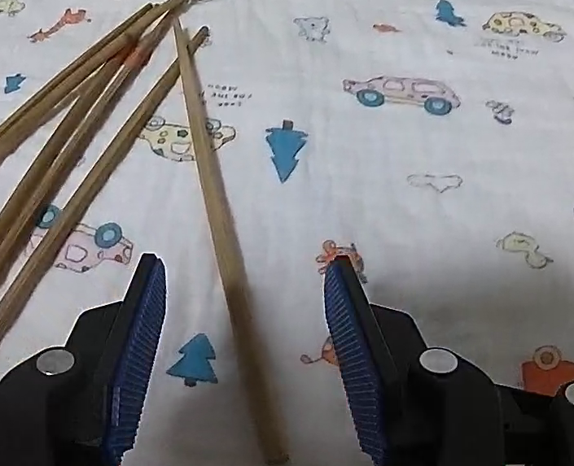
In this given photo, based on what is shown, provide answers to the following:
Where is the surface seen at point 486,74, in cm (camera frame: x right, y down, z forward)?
(10.5, -7.8, 23.5)

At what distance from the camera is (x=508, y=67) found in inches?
9.40

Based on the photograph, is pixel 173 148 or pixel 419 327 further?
pixel 173 148

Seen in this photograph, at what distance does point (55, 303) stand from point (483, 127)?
7.67 inches

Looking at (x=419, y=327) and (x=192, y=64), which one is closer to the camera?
(x=419, y=327)

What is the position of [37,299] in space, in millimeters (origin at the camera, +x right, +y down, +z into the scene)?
(-93, 28, 173)

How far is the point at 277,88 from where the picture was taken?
0.24m

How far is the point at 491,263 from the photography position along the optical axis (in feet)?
0.57

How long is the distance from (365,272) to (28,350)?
0.12m

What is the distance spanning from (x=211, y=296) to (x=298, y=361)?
0.04 metres

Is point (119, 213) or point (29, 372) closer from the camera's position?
point (29, 372)

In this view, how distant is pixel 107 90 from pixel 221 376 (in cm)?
16.3

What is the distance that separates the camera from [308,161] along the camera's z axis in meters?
0.21

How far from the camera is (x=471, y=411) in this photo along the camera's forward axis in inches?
2.85

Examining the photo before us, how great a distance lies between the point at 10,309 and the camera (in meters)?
0.17

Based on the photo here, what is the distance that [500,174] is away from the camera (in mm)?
197

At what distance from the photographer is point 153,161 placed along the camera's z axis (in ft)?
0.69

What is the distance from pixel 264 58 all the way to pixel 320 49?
0.102 feet

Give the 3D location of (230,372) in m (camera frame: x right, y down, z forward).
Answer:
(-0.017, 0.045, 0.156)

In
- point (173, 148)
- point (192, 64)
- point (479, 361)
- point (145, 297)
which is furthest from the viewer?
point (192, 64)

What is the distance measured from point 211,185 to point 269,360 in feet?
0.25

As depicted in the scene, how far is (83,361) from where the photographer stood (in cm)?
7.8

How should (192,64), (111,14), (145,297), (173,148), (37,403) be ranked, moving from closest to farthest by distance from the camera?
(37,403), (145,297), (173,148), (192,64), (111,14)
